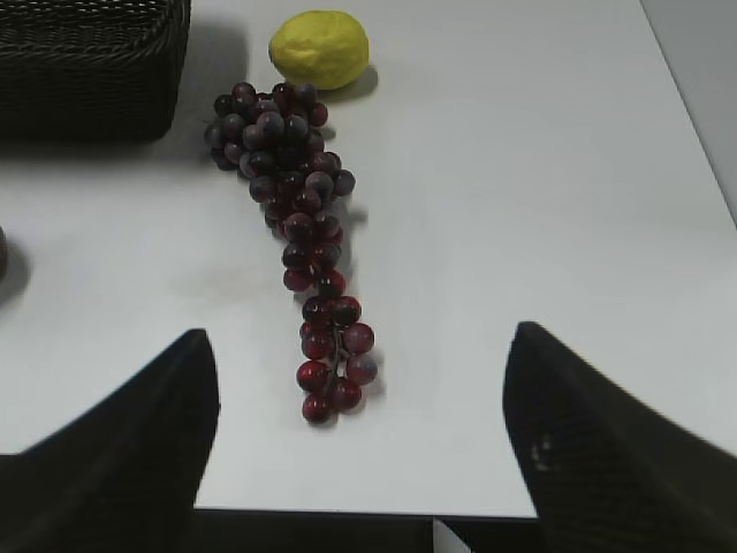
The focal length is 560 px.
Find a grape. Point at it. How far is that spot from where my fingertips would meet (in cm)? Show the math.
Where the fingertips would meet: at (365, 374), depth ≈ 12.1 cm
Grape: at (359, 334), depth ≈ 36.1 cm
Forward = object depth − fingertip depth = 36.1 − 12.1 = 24.0 cm
Right of the fingertips ≈ -0.6 cm
Down from the fingertips ≈ 2.5 cm
Total distance = √(forward² + right² + down²) = √(24.0² + (-0.6)² + 2.5²) = 24.1 cm
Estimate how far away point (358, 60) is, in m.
0.51
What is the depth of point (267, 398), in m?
0.37
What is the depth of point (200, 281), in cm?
41.9
